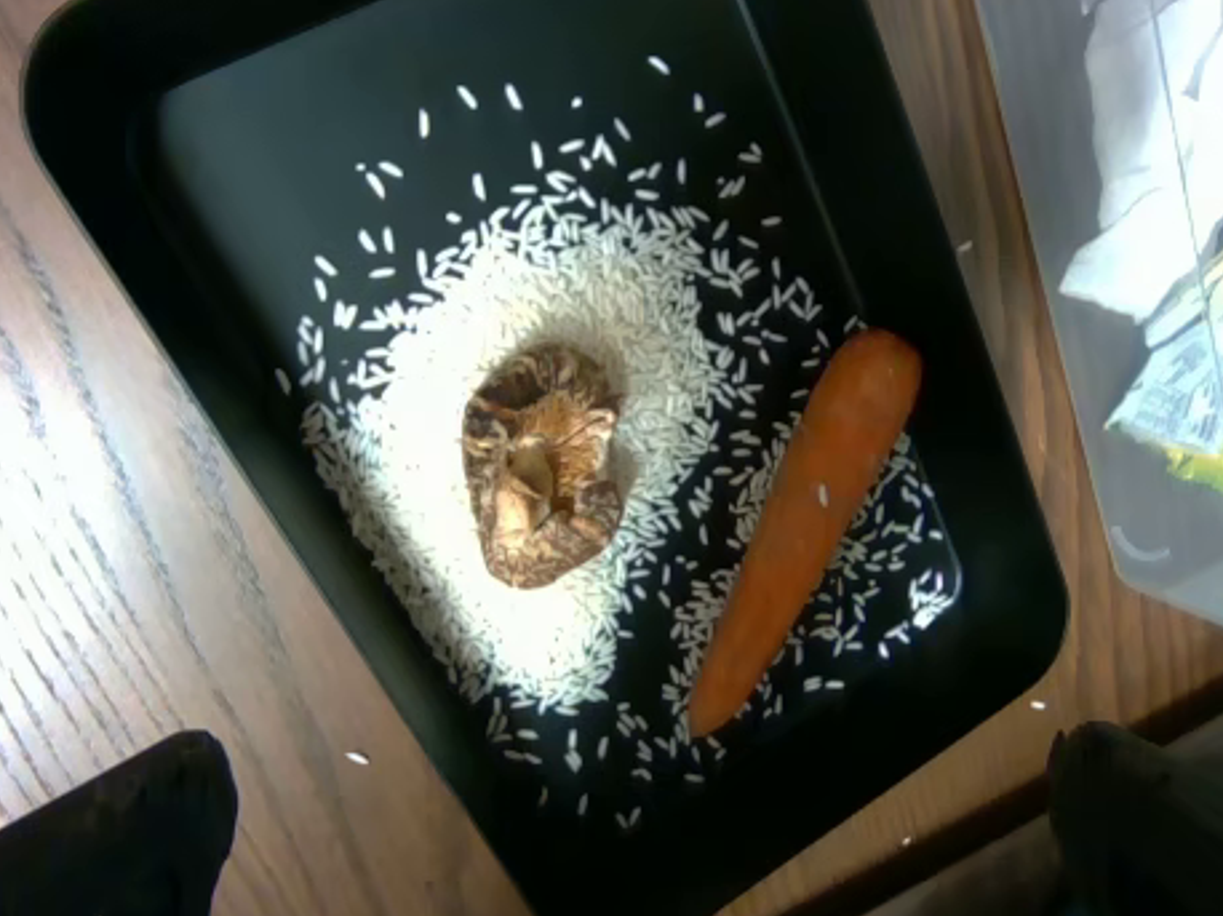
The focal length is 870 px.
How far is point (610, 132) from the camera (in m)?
0.24
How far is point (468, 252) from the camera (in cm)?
23.3
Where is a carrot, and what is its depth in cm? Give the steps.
Position in the image: (866, 388)
Edges: (695, 735), (894, 336)
Size in the image = √((894 − 695)² + (735 − 336)²) = 446 px
Physical size ≈ 13.6 cm
Depth = focal length × physical size / size in the image = 870 × 13.6 / 446 = 26.5 cm
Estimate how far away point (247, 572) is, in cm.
23.3
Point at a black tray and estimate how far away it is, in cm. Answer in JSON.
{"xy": [142, 140], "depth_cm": 20.6}
